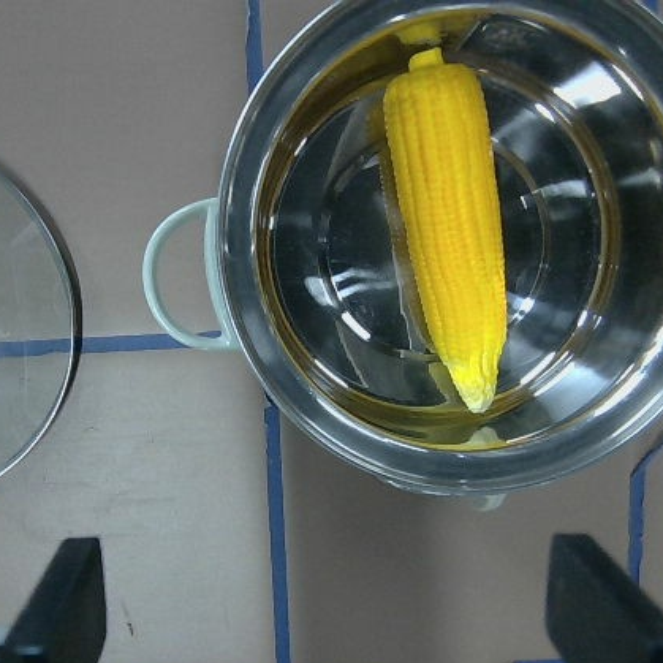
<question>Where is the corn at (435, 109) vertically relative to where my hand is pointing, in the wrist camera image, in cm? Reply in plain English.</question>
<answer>The corn is 12.5 cm up.</answer>
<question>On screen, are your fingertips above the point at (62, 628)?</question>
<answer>Yes.</answer>
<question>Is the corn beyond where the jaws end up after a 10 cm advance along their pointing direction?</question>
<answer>Yes</answer>
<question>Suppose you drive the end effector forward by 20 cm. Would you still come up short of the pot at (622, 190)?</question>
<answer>Yes</answer>
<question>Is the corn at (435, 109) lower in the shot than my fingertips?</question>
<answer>No.</answer>
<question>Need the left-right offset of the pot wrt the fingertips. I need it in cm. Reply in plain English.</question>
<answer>Looks like 16.5 cm right.</answer>
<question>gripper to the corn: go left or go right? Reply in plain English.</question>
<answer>Right for the corn.</answer>
